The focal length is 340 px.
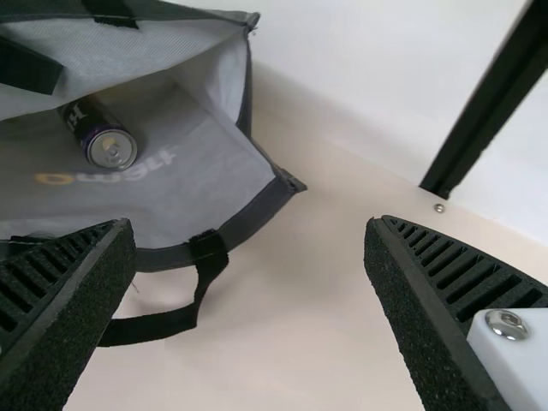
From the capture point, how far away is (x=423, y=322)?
0.237 feet

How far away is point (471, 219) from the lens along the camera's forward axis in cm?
42.8

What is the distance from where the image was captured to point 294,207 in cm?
43.1

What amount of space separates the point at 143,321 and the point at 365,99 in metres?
0.36

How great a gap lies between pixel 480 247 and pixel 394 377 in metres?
0.20

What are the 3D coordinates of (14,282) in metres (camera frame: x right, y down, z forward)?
(-0.060, 0.018, 0.076)

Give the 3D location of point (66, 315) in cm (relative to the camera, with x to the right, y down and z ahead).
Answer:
(-4.6, 2.4, 7.3)

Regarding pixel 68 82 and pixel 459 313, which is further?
pixel 68 82

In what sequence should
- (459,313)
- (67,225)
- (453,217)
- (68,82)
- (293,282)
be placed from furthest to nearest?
(453,217), (293,282), (67,225), (68,82), (459,313)

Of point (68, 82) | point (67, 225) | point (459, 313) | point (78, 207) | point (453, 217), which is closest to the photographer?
point (459, 313)

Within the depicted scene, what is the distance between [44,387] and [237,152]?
0.27 meters

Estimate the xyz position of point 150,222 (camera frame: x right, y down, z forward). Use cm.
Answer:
(-11.2, 1.6, 30.2)

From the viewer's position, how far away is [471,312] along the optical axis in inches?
2.82

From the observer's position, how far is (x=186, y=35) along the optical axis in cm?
22.0

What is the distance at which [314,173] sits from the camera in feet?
1.52

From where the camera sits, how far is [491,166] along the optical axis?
1.237 ft

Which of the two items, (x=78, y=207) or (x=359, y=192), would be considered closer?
(x=78, y=207)

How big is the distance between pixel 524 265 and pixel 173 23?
0.44 m

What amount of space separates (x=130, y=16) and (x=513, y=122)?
0.35 metres

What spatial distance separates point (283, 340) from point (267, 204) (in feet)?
0.51

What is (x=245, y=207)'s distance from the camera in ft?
0.91

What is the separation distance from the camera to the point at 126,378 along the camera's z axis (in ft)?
1.03
